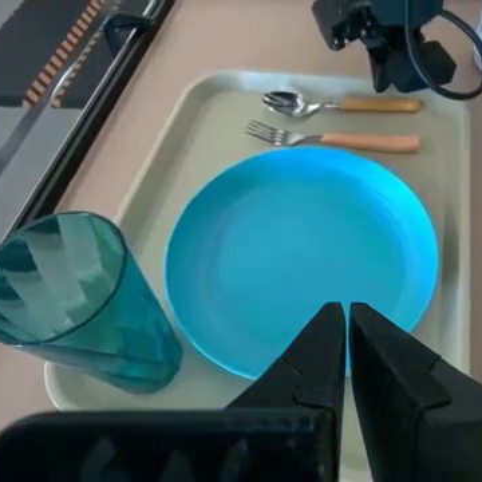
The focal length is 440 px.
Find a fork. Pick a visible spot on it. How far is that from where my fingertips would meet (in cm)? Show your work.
Where the fingertips would meet: pixel (346, 320), depth ≈ 11.0 cm
Fork: pixel (402, 145), depth ≈ 50.0 cm
Forward = object depth - fingertip depth = 50.0 - 11.0 = 39.0 cm
Right of the fingertips ≈ 10.0 cm
Down from the fingertips ≈ -13.4 cm
Total distance = sqrt(forward^2 + right^2 + down^2) = sqrt(39.0^2 + 10.0^2 + (-13.4)^2) = 42.4 cm
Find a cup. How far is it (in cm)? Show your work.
Location: (63, 300)
Edge pixels: (62, 363), (114, 226)
Size in pixels = sqrt((114 - 62)^2 + (363 - 226)^2) = 147 px
Real size ≈ 8.8 cm
Distance = focal length * real size / size in pixels = 440 * 8.8 / 147 = 26.3 cm
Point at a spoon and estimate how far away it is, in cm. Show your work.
Location: (285, 102)
Edge pixels: (262, 102), (415, 112)
Size in pixels = sqrt((415 - 262)^2 + (112 - 102)^2) = 153 px
Real size ≈ 19.1 cm
Distance = focal length * real size / size in pixels = 440 * 19.1 / 153 = 54.9 cm
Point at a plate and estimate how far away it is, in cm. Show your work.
Location: (304, 233)
Edge pixels: (168, 294), (426, 214)
Size in pixels = sqrt((426 - 168)^2 + (294 - 214)^2) = 270 px
Real size ≈ 25.1 cm
Distance = focal length * real size / size in pixels = 440 * 25.1 / 270 = 40.9 cm
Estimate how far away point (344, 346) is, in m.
0.082
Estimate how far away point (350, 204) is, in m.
0.452
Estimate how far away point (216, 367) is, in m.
0.378
